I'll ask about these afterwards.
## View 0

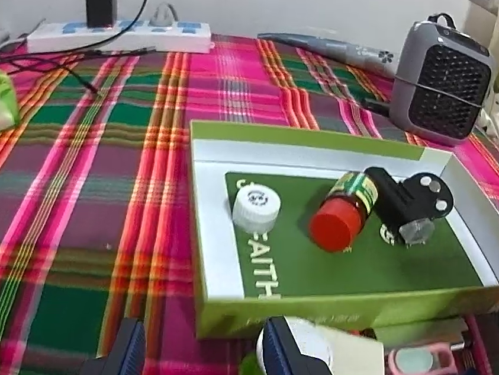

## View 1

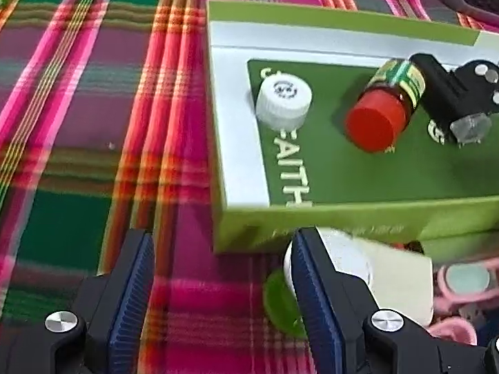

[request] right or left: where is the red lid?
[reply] right
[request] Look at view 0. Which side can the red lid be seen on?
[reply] right
